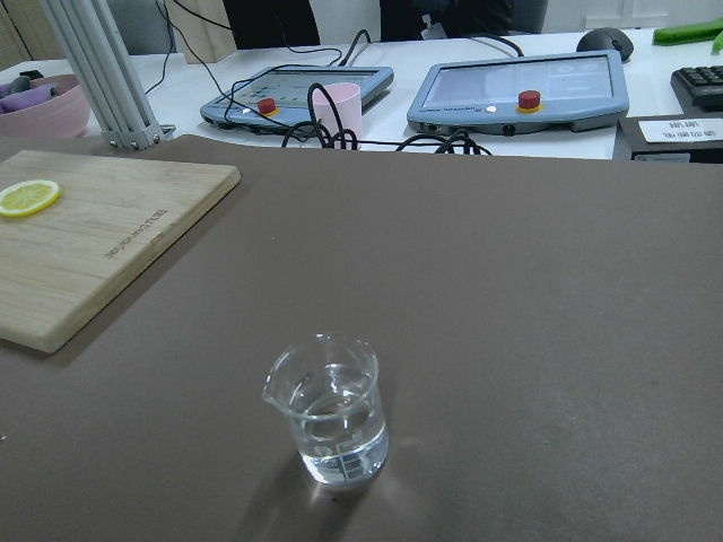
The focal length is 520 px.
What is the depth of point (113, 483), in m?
0.275
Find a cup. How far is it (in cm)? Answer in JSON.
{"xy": [350, 451], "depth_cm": 23.6}
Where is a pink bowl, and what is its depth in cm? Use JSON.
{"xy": [59, 117], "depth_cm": 90.4}
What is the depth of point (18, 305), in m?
0.385
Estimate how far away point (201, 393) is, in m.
0.314
